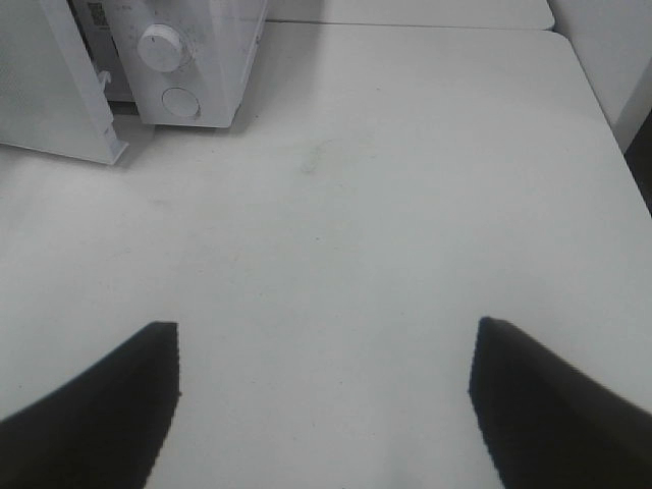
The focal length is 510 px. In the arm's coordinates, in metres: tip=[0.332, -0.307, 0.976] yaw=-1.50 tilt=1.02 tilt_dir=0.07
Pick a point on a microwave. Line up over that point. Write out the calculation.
Microwave: at (175, 58)
Where the gripper would land: below the picture
Error right in the picture ≈ -0.124 m
Error up in the picture ≈ 0.336 m
Picture right, in the arm's axes = (cos(yaw), sin(yaw)) = (cos(-1.50), sin(-1.50)) = (0.071, -0.997)
Picture up, in the arm's axes = (-sin(yaw), cos(yaw)) = (0.997, 0.071)
Move = error right · picture right + error up · picture up = -0.124 · (0.071, -0.997) + 0.336 · (0.997, 0.071) = (0.326, 0.147) m
Goal = tip + move = (0.332, -0.307) + (0.326, 0.147) = (0.658, -0.160) m
Length of the move = √(0.326² + 0.147²) = 0.358 m
Lined up to begin with (within 0.02 m)? 0.358 ≥ 0.02, so no
